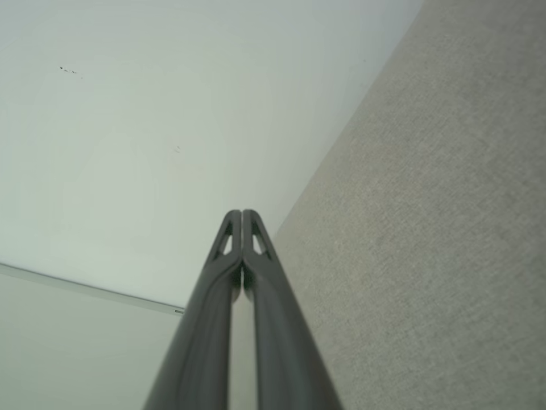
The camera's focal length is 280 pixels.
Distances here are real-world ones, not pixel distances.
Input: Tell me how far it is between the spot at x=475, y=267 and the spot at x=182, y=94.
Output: Around 542 millimeters.
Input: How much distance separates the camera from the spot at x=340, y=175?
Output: 356 millimeters or so.
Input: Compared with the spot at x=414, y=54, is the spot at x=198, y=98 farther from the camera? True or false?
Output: True
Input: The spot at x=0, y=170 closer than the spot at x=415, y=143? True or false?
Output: False
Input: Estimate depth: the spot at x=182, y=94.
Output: 545 millimeters from the camera.
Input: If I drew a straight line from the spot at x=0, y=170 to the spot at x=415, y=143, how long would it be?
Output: That's roughly 898 millimeters.
